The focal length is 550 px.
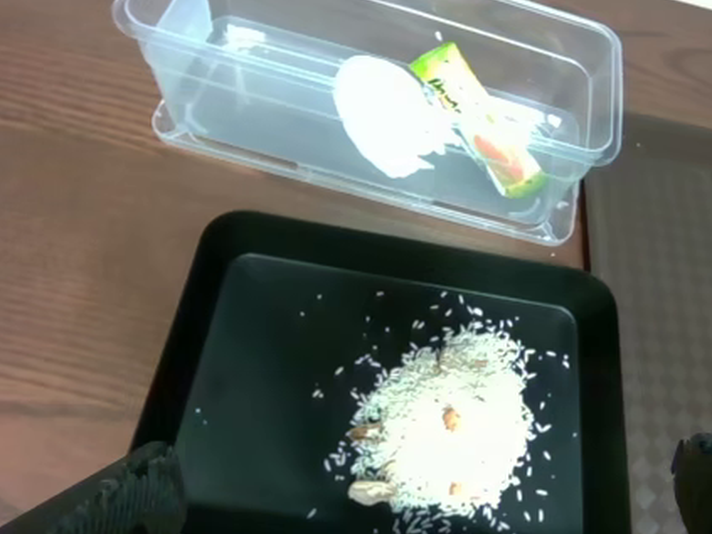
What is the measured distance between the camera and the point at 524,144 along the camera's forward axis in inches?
12.73

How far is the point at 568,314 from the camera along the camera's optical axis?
0.379m

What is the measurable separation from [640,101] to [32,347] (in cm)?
52.4

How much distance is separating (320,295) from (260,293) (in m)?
0.040

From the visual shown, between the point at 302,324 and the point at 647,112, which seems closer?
the point at 302,324

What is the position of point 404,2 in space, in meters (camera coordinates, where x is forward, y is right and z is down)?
(0.414, 0.038, -0.200)

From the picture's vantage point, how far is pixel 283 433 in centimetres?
33.3

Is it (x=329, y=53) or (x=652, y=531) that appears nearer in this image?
(x=652, y=531)

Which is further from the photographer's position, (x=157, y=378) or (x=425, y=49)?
(x=425, y=49)

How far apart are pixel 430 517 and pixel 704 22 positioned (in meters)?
0.589

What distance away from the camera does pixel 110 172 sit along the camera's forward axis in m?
0.414

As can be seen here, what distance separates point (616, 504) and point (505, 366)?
0.347ft

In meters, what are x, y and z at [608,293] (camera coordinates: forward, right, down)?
(0.346, 0.168, 0.018)

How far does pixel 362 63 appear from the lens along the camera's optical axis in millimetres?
420

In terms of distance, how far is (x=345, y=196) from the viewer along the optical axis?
418 mm

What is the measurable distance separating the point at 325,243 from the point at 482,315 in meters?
0.119

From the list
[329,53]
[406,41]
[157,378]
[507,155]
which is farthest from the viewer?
[329,53]

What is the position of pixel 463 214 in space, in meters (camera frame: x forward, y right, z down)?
(0.414, 0.083, -0.040)

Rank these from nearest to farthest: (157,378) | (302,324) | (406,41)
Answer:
(157,378) < (302,324) < (406,41)

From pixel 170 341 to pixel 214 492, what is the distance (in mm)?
89

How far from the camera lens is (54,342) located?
1.161 ft

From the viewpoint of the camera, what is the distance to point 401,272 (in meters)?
0.381

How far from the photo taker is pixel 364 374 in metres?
0.351
